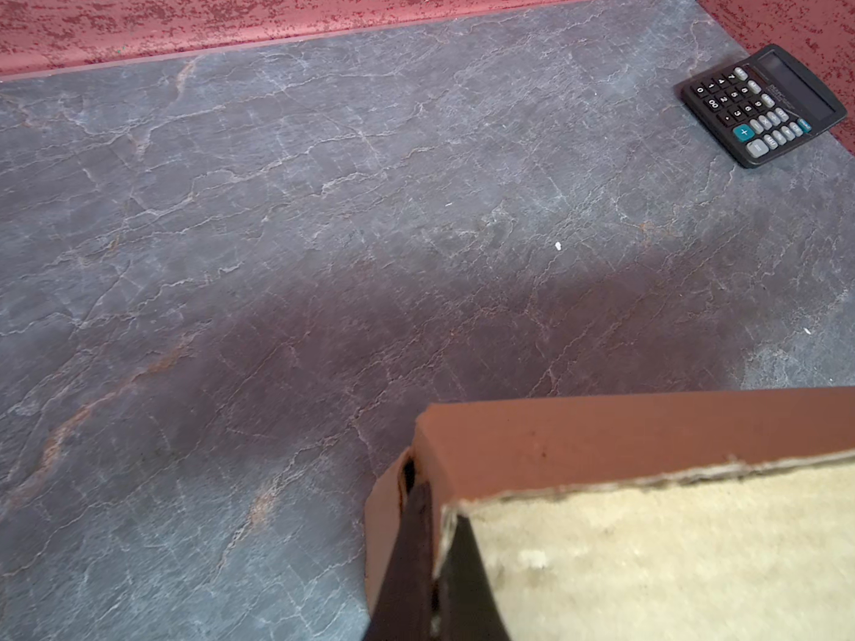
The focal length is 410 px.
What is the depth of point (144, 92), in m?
0.336
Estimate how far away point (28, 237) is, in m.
0.267
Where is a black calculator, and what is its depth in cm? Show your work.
Position in the image: (762, 103)
Edges: (739, 62), (790, 150)
Size in the image = sqrt((790 - 739)**2 + (150 - 62)**2) = 102 px
True size ~ 12.0 cm
Distance from the camera = focal length * true size / size in the image = 410 * 12.0 / 102 = 48.2 cm
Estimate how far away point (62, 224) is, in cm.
27.5
